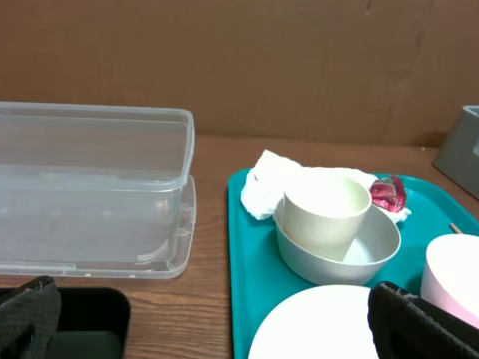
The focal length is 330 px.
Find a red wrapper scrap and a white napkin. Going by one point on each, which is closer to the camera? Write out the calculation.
Red wrapper scrap: at (387, 190), depth ≈ 40.4 cm
White napkin: at (273, 170), depth ≈ 44.8 cm
Compare the depths: 40.4 < 44.8
Answer: red wrapper scrap
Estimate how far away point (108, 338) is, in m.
0.248
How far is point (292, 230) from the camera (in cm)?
29.7
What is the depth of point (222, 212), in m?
0.408
